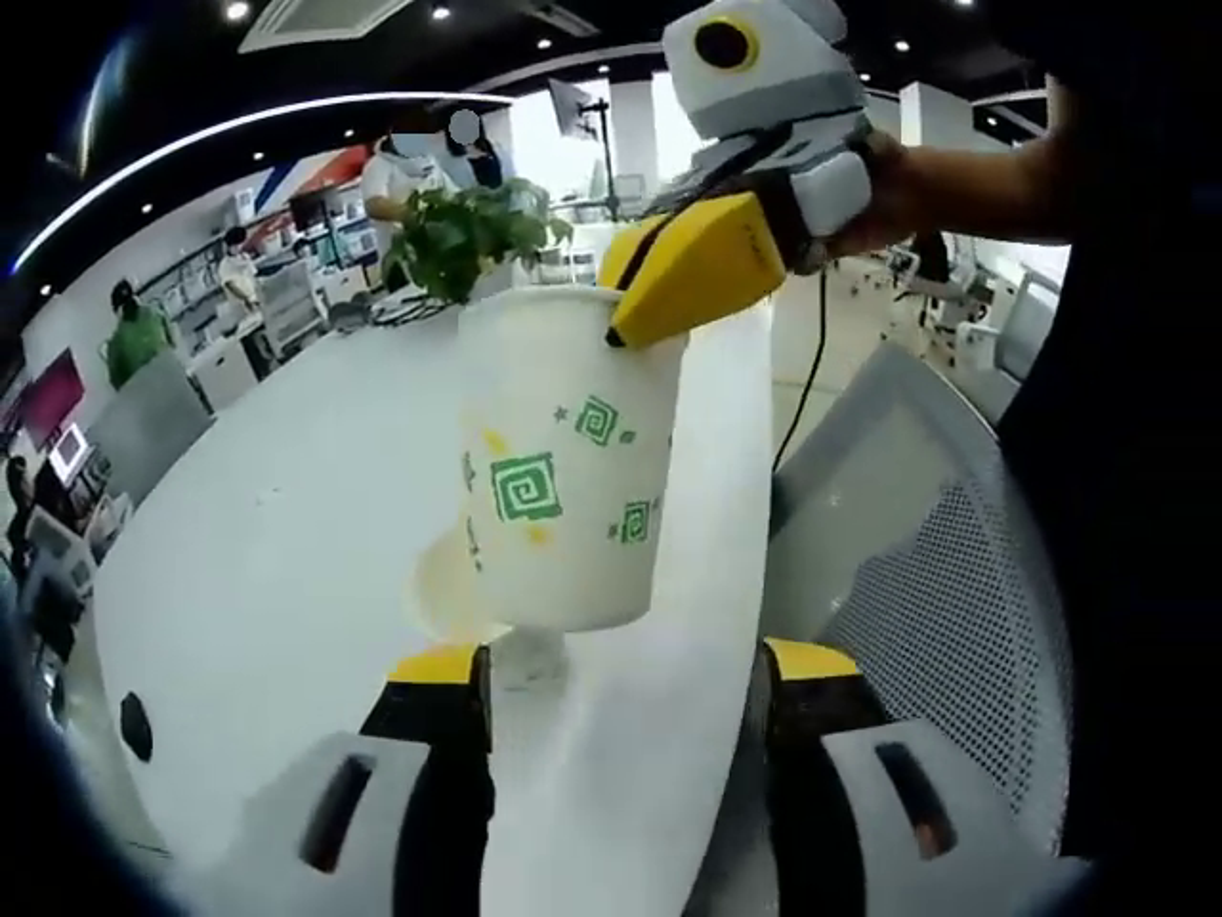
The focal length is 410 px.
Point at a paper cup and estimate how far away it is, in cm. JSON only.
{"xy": [566, 415], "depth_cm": 9.3}
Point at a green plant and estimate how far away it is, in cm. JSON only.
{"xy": [461, 234], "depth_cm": 61.5}
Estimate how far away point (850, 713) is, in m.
0.064
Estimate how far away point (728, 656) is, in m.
0.244
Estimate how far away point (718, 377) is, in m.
0.518
